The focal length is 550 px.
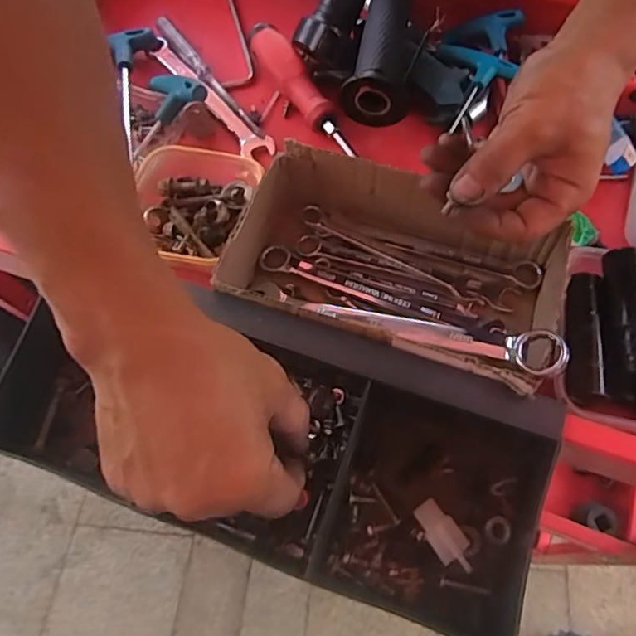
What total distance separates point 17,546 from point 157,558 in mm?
216

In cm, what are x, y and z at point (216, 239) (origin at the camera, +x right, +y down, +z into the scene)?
(-7.1, -5.9, 39.9)

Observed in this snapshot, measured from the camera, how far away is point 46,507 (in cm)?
98.6

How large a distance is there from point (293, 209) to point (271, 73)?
0.140 m

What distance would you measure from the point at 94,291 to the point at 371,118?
250 mm

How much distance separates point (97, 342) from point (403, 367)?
0.155 meters

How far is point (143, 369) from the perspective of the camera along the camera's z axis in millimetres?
243

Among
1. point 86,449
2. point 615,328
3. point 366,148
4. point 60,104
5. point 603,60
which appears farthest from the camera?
point 366,148

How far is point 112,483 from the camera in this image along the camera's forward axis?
27.5 cm

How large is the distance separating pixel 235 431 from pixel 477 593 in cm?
16.5

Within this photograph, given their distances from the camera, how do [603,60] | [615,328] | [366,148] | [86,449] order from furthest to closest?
[366,148], [86,449], [615,328], [603,60]

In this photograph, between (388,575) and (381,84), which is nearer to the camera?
(388,575)

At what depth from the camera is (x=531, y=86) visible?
27.0cm

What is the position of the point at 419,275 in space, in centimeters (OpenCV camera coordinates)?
(7.0, -3.0, 36.9)

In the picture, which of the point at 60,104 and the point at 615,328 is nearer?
the point at 60,104

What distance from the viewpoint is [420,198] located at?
345 millimetres

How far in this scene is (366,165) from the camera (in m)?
0.343

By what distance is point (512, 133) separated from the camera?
271 mm

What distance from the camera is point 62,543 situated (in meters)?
0.964

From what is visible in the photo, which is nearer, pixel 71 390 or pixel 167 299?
pixel 167 299

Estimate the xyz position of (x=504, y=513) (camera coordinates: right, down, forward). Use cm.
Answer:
(10.7, 10.8, 31.9)

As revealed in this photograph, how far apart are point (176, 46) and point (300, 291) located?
0.267 metres

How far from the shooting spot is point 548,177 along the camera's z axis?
286mm
